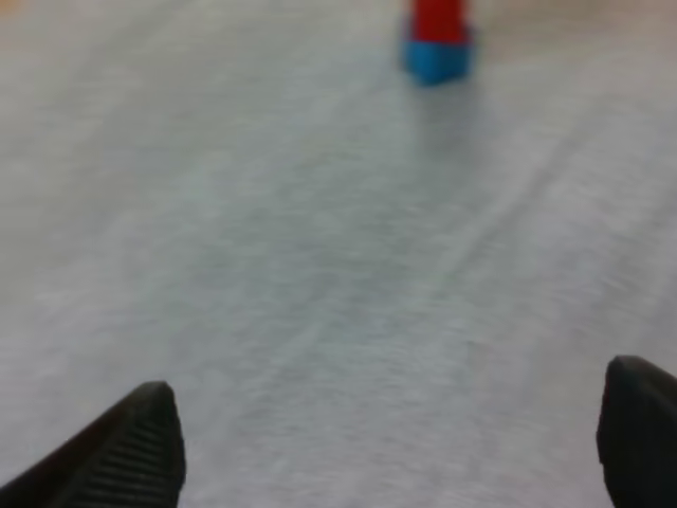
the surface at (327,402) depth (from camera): 0.316 metres
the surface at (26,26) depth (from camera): 0.500 metres
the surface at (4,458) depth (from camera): 0.316 metres
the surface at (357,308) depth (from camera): 0.345 metres
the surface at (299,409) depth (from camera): 0.315 metres
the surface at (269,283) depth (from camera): 0.359 metres
